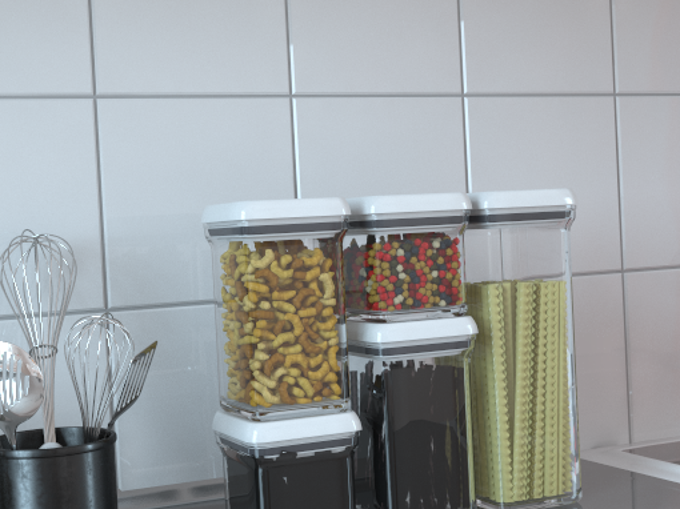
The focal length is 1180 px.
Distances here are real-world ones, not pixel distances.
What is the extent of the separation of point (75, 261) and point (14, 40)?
198mm

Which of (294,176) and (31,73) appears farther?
(294,176)

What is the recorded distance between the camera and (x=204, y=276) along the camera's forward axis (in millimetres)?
1062

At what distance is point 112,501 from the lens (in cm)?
83

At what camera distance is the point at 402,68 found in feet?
3.78

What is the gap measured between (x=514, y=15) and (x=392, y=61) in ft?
0.49

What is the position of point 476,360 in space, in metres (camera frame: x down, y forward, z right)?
(0.09, 0.97, 0.11)

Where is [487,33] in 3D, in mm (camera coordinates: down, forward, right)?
(-221, 1196, 147)

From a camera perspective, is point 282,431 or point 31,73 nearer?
point 282,431

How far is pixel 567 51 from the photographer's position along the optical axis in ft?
4.06

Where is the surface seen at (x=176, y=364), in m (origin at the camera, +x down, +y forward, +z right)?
(0.10, 1.05, -0.15)

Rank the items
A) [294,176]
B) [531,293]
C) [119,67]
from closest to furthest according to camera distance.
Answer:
1. [531,293]
2. [119,67]
3. [294,176]

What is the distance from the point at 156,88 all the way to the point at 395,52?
245mm

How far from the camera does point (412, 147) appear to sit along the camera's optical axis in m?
1.16

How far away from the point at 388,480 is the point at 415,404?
6 centimetres

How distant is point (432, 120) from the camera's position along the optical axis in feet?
3.83

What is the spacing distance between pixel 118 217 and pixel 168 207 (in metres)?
0.05

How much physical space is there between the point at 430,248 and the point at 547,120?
36cm

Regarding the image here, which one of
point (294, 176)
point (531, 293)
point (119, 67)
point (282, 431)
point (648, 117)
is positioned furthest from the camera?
point (648, 117)

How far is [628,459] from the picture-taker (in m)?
1.17

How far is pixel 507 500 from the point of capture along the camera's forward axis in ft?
3.14

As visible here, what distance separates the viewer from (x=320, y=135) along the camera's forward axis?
1114mm

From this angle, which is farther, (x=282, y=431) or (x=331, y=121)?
(x=331, y=121)
